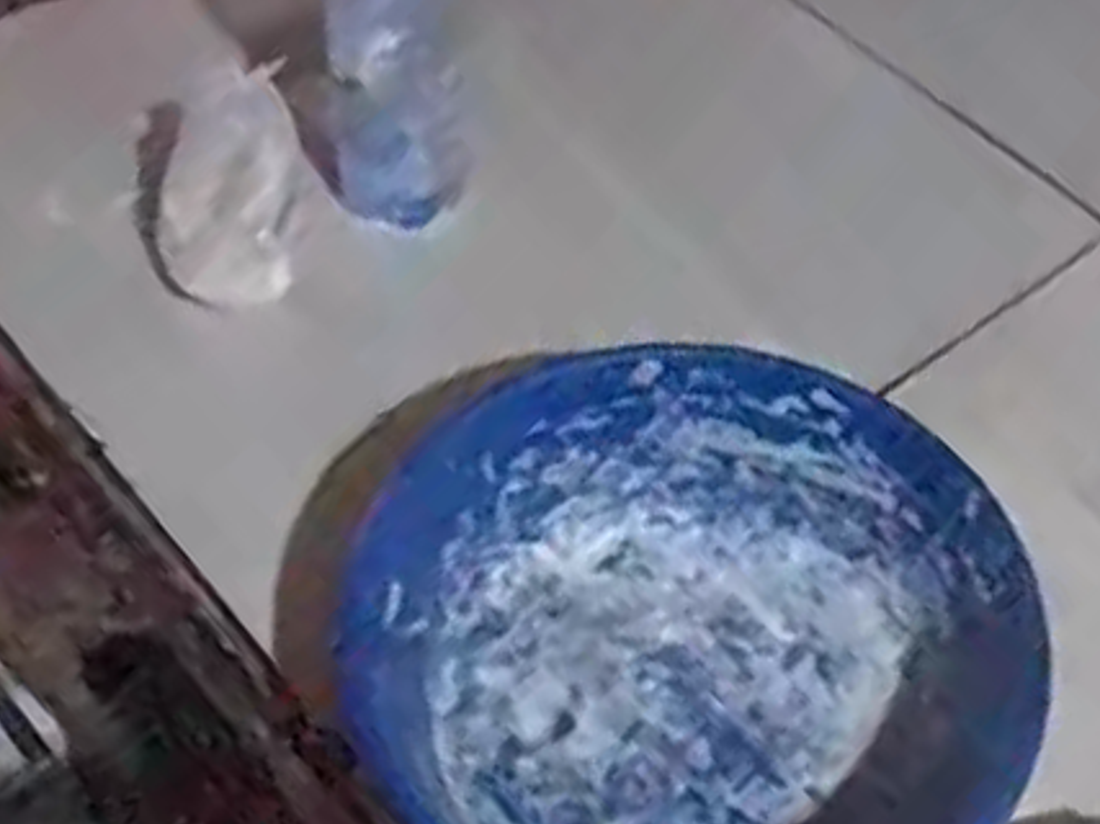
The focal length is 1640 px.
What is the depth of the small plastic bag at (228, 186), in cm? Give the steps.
Endpoints: (260, 66), (233, 310)
True size ≈ 11.6 cm
Size in the image = √((260 - 233)² + (310 - 66)²) = 245 px
Depth = focal length × true size / size in the image = 1640 × 11.6 / 245 = 77.6 cm
